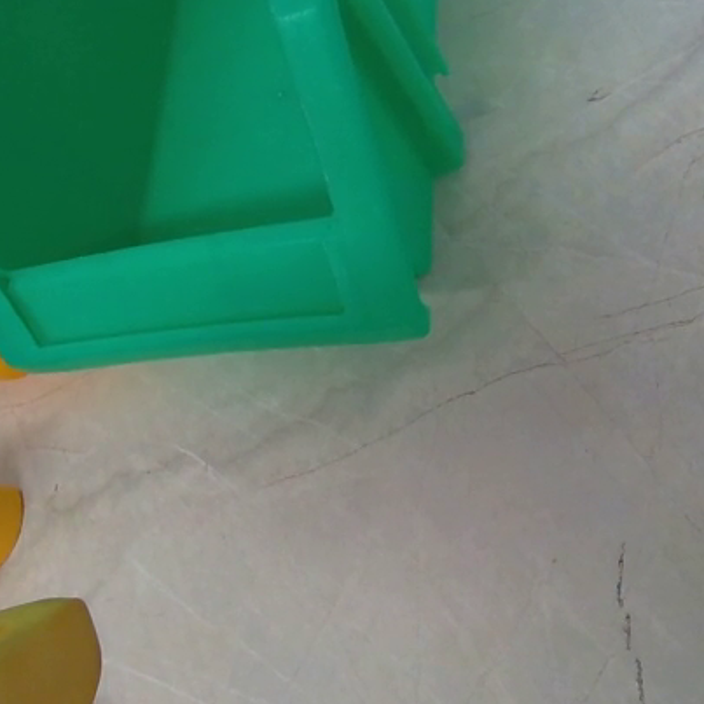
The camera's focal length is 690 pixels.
Would the fingertips stop short of being level with the green bin @ (135,128) if the gripper moved 0.07m the way it points?
Answer: Yes
For the gripper to distance itself from the green bin @ (135,128), does it need to move left or right?
Answer: right
Retreating from the green bin @ (135,128): gripper down or up in the image?
Answer: down
